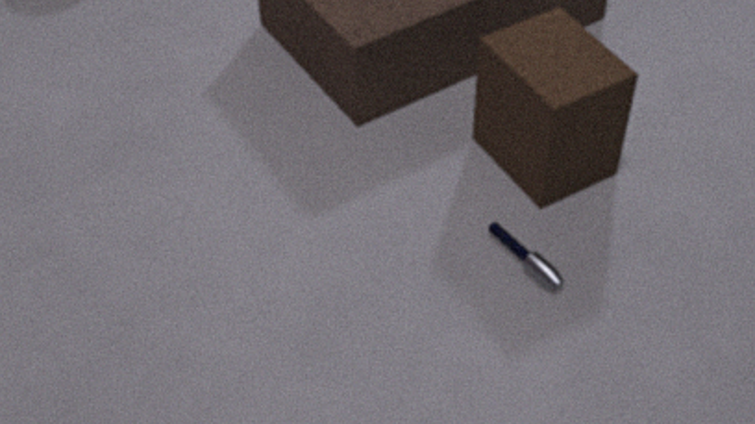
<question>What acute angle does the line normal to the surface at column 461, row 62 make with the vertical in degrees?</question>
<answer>90 degrees.</answer>
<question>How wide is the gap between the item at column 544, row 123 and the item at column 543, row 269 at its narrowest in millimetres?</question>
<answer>28 millimetres.</answer>
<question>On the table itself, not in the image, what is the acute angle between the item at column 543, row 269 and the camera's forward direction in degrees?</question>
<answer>36 degrees.</answer>
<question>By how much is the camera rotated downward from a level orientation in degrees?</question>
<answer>46 degrees.</answer>
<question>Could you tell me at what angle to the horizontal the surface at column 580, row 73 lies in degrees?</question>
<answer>0 degrees.</answer>
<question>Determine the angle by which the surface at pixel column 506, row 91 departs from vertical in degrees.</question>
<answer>0 degrees.</answer>
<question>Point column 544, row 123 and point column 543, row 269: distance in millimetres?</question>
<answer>73 millimetres.</answer>
